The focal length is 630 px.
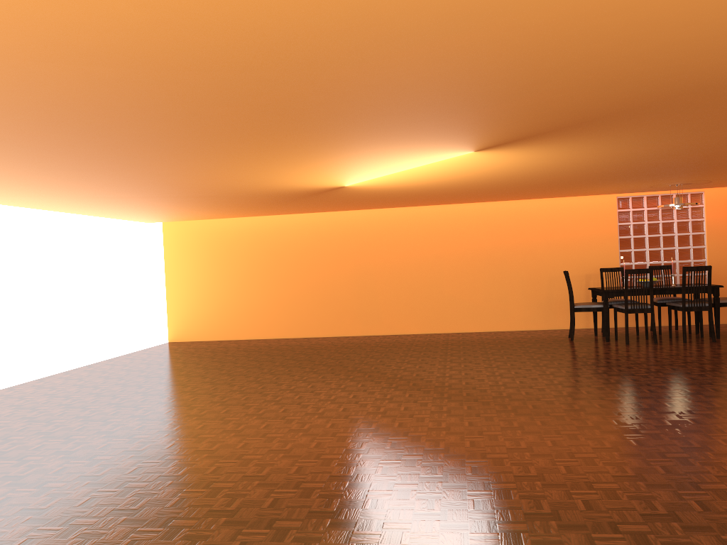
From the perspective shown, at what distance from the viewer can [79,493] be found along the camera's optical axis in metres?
2.87

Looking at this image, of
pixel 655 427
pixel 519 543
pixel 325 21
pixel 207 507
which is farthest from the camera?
pixel 655 427

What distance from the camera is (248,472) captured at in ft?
10.0

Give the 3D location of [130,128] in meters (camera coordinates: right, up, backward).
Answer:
(-1.15, 0.72, -3.13)

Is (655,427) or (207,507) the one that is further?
(655,427)

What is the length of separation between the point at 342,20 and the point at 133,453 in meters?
2.66

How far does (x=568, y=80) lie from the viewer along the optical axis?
2.66 metres

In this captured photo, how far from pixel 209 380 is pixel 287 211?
289cm

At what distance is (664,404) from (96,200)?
5.07m

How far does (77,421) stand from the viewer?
4323 mm

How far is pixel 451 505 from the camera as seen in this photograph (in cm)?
251

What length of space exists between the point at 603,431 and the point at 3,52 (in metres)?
3.27

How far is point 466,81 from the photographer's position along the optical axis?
261cm

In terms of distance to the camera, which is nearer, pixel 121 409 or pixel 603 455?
pixel 603 455

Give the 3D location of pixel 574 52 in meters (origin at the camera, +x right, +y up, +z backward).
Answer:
(0.77, 0.80, -2.30)

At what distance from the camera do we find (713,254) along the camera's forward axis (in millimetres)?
8084

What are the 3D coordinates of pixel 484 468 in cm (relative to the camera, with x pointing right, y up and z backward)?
(57, -92, -295)

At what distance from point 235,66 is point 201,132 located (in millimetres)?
1099

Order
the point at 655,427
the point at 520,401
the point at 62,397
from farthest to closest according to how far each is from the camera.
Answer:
the point at 62,397 > the point at 520,401 > the point at 655,427

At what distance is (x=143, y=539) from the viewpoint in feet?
7.65

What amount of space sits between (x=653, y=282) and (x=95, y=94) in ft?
20.8

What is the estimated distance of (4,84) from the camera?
2340 millimetres

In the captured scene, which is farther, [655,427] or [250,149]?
[250,149]
